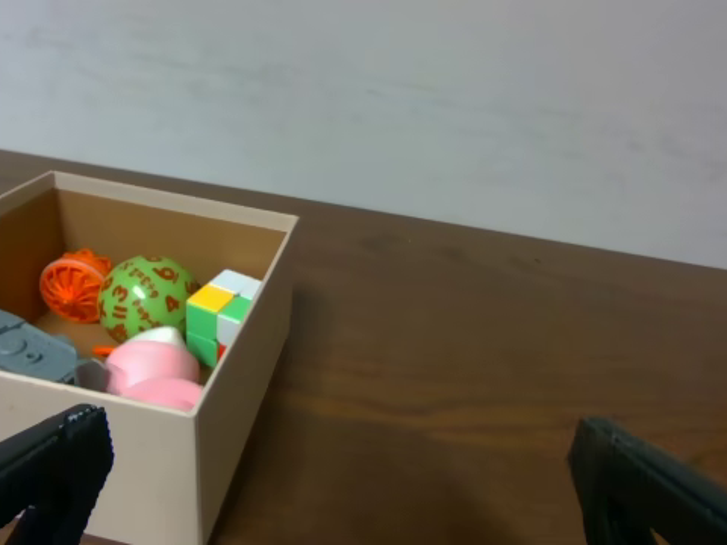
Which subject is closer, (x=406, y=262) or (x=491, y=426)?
(x=491, y=426)

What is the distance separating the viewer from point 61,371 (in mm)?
227

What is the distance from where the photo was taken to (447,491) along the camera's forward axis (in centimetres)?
28.6

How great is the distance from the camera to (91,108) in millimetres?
566

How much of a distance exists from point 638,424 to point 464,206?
1.027 feet

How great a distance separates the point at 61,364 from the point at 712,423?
43.7 cm

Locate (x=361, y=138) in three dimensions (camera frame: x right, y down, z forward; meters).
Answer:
(-0.003, -0.153, 0.562)

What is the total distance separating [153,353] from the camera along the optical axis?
0.27 metres

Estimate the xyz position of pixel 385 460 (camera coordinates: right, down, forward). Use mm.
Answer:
(13, 113, 297)

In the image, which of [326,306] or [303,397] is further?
[326,306]

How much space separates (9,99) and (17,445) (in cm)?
66.2

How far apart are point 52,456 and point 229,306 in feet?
0.77

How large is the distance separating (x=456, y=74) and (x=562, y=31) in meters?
0.11

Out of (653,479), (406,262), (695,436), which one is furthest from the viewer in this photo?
(406,262)

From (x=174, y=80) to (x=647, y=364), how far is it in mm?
553

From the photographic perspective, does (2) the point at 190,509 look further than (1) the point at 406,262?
No

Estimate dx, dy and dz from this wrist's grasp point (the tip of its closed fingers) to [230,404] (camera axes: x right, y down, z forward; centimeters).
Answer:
(-5.7, 2.8, 13.4)

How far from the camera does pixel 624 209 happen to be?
1.948 feet

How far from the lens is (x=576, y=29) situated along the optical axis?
0.50 metres

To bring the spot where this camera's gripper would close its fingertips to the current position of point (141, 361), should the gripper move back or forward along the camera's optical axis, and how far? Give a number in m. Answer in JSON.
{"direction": "forward", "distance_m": 0.167}

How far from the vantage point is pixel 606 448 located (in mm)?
86

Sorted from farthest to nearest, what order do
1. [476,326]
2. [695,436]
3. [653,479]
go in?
[476,326], [695,436], [653,479]

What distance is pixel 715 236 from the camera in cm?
60.6

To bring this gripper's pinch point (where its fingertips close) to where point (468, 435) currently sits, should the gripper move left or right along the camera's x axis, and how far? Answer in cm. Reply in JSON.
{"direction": "right", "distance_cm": 7.4}

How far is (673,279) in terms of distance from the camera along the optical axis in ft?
1.90

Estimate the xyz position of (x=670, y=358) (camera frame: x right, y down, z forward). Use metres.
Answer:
(0.267, 0.075, 0.441)

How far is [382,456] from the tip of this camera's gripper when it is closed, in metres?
0.22
